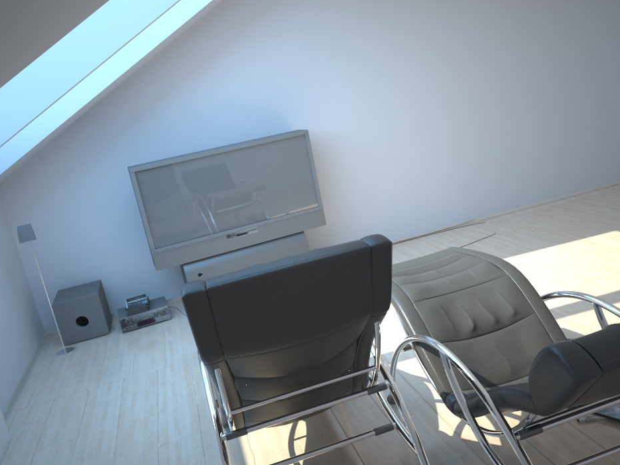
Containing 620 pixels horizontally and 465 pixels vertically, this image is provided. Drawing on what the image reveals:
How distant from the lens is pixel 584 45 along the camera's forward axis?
6668mm

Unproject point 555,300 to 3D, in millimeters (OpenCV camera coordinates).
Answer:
(1790, 493, 4258)

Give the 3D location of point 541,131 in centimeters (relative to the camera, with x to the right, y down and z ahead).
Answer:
(266, -117, 673)

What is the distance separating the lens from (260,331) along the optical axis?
2.06 metres

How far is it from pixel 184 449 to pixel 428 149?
14.0 ft

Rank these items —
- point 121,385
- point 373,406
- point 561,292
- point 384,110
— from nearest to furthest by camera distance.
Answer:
point 561,292, point 373,406, point 121,385, point 384,110

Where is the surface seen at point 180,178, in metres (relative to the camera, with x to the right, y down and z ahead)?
(-1.16, -0.49, 5.33)

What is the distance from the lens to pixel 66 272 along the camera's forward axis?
18.7 feet

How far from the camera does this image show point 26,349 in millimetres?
5062

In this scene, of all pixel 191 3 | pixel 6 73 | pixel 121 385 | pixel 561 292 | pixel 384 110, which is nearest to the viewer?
pixel 6 73

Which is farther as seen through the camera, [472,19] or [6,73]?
[472,19]

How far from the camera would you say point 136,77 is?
5.56m

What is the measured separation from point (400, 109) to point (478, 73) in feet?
3.25

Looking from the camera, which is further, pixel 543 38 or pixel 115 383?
pixel 543 38

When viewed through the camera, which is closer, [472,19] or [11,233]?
[11,233]

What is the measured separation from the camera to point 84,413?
3.99 m

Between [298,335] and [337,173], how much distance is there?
4217 millimetres

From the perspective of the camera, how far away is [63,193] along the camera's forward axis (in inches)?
220

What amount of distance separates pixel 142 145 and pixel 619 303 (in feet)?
14.1

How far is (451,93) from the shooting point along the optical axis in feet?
20.9

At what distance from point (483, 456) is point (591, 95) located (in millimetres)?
5441

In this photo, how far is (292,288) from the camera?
2008mm

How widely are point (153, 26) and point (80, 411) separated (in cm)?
305
